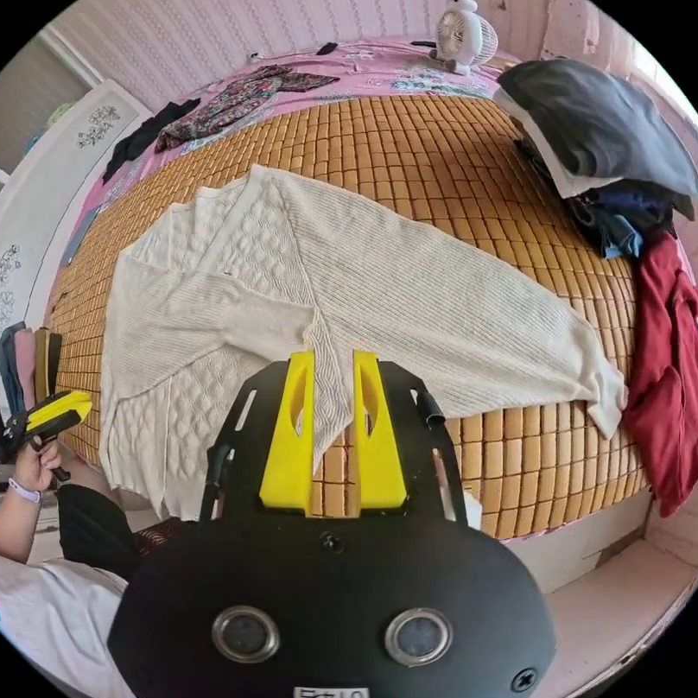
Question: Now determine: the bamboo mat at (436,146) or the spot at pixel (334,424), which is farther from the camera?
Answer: The bamboo mat at (436,146).

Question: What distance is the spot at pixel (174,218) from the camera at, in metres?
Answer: 0.406 m.

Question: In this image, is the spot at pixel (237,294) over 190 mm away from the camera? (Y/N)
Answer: Y.

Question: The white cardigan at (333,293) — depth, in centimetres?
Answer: 29.5 cm.

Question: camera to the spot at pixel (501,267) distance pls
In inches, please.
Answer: 10.5 in.

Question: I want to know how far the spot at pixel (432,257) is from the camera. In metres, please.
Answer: 0.286 m.

